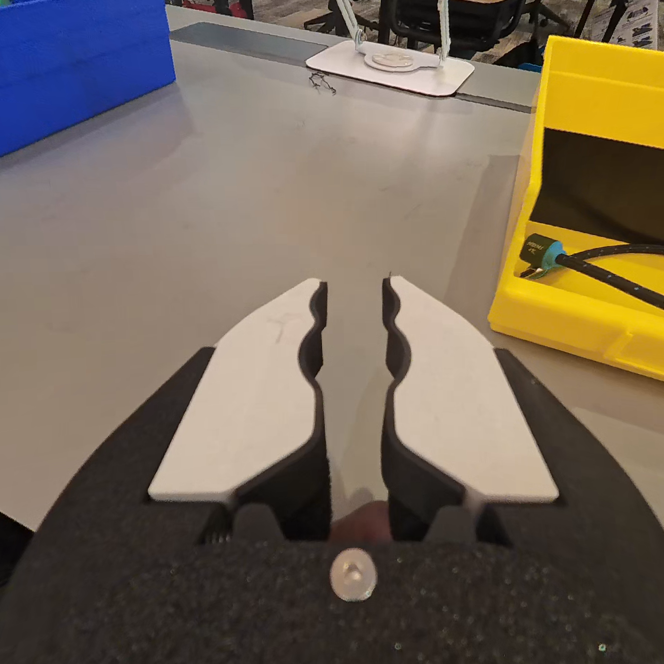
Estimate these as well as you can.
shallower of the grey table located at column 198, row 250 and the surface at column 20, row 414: The surface at column 20, row 414.
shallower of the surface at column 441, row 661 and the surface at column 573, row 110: The surface at column 441, row 661.
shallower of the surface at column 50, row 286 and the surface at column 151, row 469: The surface at column 151, row 469.
